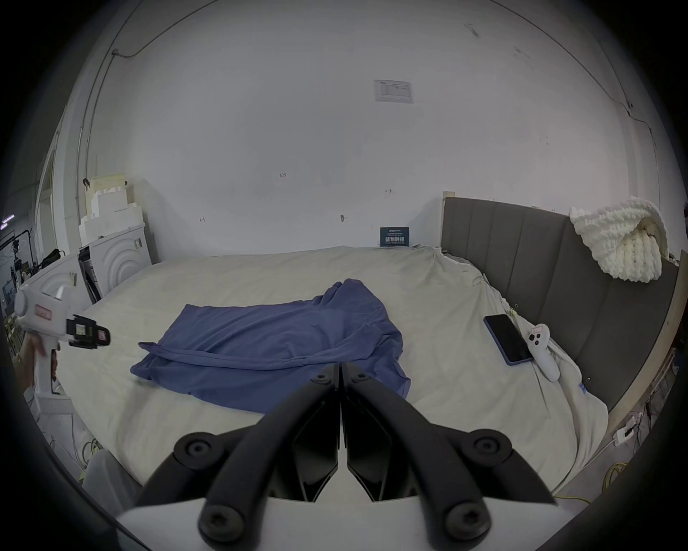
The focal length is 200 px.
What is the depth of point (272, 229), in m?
1.19
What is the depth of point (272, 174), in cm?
105.9
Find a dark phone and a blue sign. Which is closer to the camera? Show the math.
Dark phone: at (507, 337), depth ≈ 36.7 cm
Blue sign: at (390, 236), depth ≈ 117.9 cm
Compare the depths: 36.7 < 117.9
Closer to the camera: dark phone
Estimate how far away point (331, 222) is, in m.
1.16
